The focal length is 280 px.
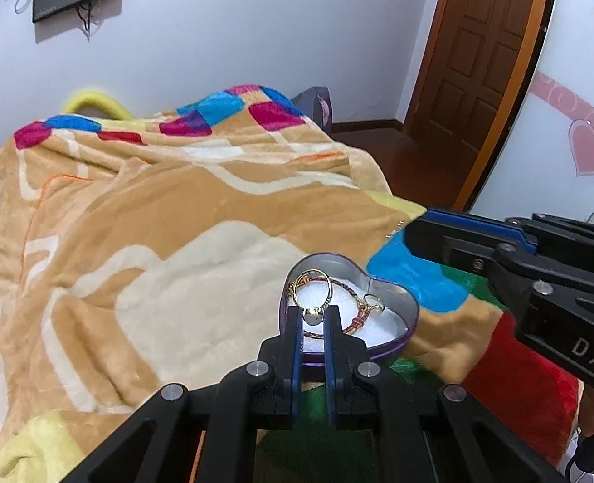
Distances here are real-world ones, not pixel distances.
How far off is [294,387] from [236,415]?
2.2 cm

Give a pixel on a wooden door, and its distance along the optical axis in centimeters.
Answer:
[482, 43], 110.3 centimeters

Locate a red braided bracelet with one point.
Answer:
(355, 322)

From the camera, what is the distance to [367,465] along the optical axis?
127 mm

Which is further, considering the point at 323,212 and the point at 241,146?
the point at 241,146

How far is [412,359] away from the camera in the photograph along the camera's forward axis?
17.6 centimetres

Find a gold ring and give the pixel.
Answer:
[313,290]

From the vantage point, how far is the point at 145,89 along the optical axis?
0.99 m

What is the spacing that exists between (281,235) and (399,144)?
6.118ft

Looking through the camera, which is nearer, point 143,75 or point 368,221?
point 368,221

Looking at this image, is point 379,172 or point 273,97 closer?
point 379,172

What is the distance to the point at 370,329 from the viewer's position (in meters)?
0.18

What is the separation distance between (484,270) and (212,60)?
54.74 inches

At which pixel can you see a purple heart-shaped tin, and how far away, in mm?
(403, 313), 184 mm

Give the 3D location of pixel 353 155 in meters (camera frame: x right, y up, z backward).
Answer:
(0.108, 0.167, -0.519)

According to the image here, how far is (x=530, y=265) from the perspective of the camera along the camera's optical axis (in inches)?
2.64

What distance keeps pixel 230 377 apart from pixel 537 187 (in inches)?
47.40

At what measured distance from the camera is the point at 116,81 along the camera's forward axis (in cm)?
88.5

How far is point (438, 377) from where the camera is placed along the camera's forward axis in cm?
16.8

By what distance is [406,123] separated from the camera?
1945 millimetres

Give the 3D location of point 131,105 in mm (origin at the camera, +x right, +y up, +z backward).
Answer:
(-769, 621, -1008)

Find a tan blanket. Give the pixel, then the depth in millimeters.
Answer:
(168, 234), 245 millimeters
